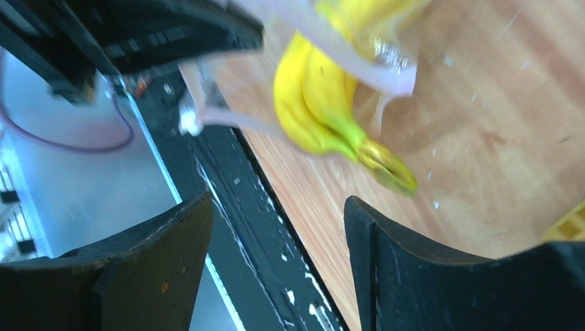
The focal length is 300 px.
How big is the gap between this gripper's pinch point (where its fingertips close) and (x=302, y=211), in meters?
0.17

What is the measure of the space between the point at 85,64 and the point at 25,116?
599 mm

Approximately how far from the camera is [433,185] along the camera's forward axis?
10.32 inches

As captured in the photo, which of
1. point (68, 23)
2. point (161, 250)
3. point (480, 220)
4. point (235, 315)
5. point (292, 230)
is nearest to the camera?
point (161, 250)

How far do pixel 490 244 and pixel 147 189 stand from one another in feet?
1.36

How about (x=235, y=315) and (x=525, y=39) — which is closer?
(x=525, y=39)

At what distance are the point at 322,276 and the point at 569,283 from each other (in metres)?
0.30

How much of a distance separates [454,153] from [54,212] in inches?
25.32

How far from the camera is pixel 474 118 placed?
0.808ft

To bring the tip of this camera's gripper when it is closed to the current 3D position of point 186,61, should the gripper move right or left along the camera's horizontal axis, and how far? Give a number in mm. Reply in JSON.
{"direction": "left", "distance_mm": 53}

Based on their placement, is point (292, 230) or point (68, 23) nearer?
point (68, 23)

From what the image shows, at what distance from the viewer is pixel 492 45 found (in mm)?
239

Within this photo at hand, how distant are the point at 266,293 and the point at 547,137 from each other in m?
0.30

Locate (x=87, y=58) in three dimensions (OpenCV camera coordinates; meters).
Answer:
(-0.098, -0.051, 0.142)

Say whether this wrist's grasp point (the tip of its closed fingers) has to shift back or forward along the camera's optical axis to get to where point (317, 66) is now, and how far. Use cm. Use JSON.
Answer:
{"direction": "forward", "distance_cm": 5.6}

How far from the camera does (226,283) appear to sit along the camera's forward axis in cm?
36.6

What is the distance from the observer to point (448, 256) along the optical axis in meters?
0.07

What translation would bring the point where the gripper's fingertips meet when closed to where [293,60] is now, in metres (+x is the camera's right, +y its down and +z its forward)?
(0.009, -0.096, 0.075)

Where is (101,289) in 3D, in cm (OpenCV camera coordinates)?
(-4.0, 2.7, 6.3)

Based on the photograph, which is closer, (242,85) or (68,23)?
(68,23)

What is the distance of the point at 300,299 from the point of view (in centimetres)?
32.4

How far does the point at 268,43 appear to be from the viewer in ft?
1.09

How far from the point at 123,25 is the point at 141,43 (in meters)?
0.01

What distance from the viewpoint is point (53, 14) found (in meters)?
0.11

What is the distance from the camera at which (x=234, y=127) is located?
1.169 feet

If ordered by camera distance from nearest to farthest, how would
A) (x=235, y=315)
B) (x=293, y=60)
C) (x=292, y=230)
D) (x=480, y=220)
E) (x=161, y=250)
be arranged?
(x=161, y=250) < (x=293, y=60) < (x=480, y=220) < (x=292, y=230) < (x=235, y=315)

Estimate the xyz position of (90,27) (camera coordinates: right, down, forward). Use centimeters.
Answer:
(-8.3, -5.7, 12.3)
